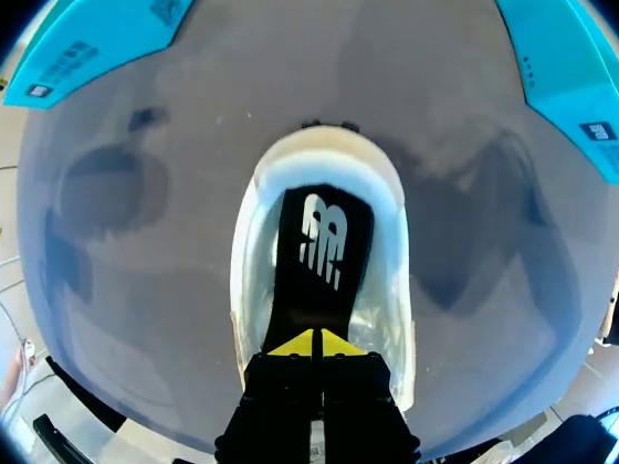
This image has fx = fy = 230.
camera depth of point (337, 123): 6.7 inches
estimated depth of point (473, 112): 6.3 inches
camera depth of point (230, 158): 7.0 inches
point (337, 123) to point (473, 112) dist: 5.4 inches
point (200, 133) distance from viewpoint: 6.9 inches
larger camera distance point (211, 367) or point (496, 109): Point (211, 367)
